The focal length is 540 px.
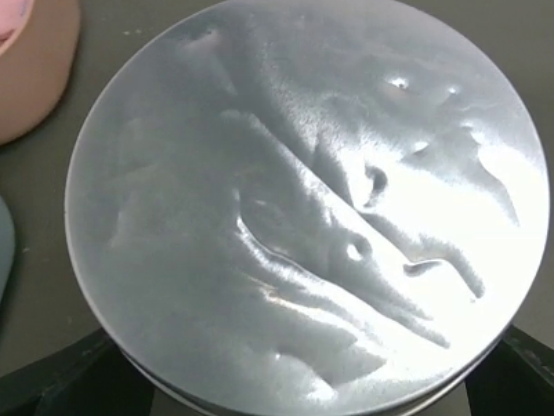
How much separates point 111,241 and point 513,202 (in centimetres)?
6.6

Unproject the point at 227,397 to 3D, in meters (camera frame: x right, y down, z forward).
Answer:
(-0.007, 0.027, 0.076)

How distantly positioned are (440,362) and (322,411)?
19mm

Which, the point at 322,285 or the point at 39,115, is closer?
the point at 322,285

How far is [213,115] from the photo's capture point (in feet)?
0.32

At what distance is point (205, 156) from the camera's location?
94 mm

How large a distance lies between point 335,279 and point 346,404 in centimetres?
1.9

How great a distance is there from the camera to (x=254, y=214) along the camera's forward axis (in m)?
0.09

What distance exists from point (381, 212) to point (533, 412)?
38mm

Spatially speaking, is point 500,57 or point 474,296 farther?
point 500,57

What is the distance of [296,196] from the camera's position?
89 mm

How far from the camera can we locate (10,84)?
0.668 ft

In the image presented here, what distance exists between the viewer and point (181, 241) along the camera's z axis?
87 mm

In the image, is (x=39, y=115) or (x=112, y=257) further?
(x=39, y=115)

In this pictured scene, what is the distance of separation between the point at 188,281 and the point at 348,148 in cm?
3.5

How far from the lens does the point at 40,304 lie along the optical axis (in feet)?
0.64

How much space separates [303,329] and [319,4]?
0.06 metres

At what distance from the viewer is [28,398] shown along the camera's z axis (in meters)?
0.08

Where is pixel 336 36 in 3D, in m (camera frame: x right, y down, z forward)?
(0.011, -0.032, 0.103)

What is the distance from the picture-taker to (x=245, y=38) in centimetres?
10.4

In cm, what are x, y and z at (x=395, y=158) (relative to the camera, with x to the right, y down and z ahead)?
(2.0, -0.8, 9.2)
